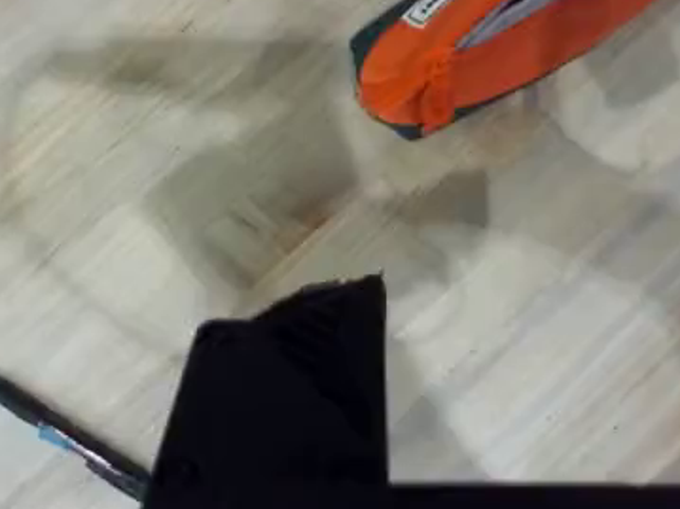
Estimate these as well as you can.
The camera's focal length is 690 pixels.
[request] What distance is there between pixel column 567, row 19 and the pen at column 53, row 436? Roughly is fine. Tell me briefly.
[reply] They're about 16 inches apart.
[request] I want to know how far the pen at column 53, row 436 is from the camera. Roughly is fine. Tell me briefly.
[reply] Maybe 17 inches.
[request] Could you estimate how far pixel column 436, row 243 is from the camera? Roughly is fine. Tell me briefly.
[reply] I'd say 18 inches.
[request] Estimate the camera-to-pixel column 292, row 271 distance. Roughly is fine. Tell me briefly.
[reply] 18 inches from the camera.
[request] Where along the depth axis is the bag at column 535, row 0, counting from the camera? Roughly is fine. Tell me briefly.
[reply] The camera is 14 inches from the bag at column 535, row 0.
